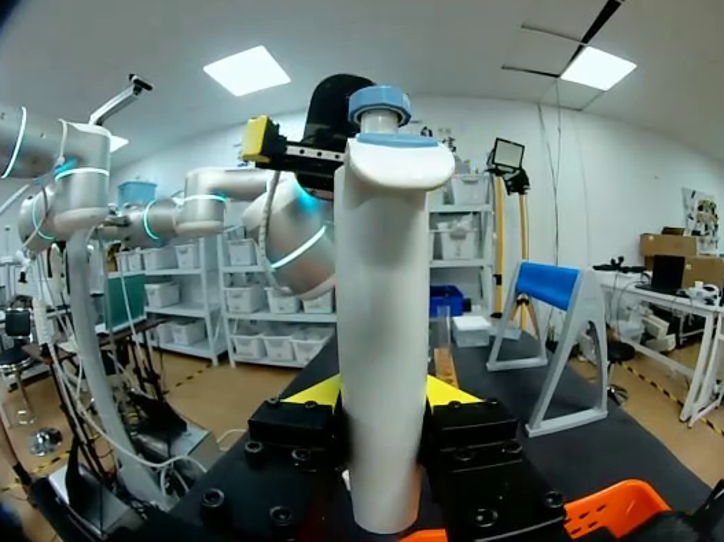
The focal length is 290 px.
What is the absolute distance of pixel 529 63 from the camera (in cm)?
168.5

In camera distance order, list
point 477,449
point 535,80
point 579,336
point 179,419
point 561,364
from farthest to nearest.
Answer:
point 579,336
point 535,80
point 179,419
point 561,364
point 477,449

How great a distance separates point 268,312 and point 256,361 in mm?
482

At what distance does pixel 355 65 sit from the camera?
79.70 inches

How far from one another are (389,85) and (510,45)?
1.215m

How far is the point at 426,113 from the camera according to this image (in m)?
2.547

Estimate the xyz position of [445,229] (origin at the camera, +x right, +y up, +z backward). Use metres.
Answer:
(0.616, 0.307, -2.067)

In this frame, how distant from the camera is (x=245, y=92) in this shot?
2.201m

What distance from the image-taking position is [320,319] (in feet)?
7.685

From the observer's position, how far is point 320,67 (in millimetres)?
2039

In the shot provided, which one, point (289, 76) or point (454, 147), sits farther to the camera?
point (454, 147)

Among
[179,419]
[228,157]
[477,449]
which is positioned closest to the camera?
[477,449]

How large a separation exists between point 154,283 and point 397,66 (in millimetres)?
3677

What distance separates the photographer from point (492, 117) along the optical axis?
2.427 metres

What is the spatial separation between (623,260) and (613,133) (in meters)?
1.728

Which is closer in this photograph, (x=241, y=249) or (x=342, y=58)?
(x=342, y=58)

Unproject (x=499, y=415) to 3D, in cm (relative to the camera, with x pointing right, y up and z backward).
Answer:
(3.6, -3.9, -6.4)

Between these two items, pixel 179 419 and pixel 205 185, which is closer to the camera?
pixel 205 185

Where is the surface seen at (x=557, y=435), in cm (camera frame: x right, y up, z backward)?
(30.6, -26.8, -33.0)

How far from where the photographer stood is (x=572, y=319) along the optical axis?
0.330 m

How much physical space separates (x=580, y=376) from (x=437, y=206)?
5.889 feet

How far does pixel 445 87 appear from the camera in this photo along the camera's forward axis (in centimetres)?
232.5

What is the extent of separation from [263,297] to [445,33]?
108.60 inches
